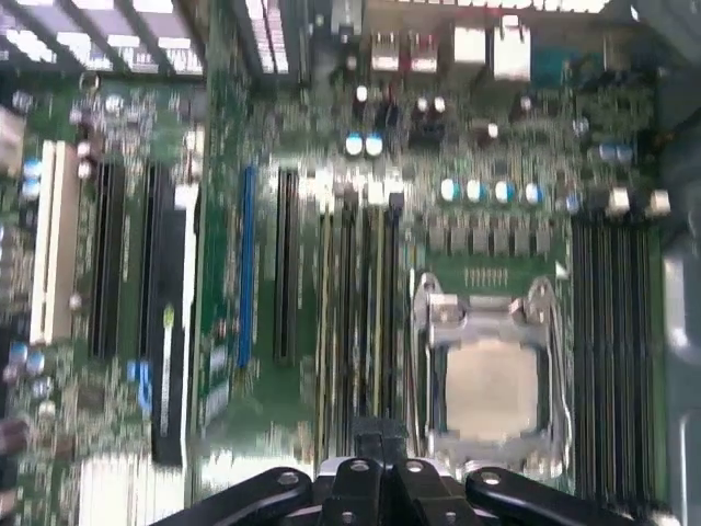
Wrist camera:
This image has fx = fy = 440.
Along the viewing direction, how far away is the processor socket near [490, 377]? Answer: Roughly 19.9 cm
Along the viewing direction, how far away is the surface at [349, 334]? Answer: Roughly 20.1 cm
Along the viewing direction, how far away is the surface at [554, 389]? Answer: Roughly 20.4 cm
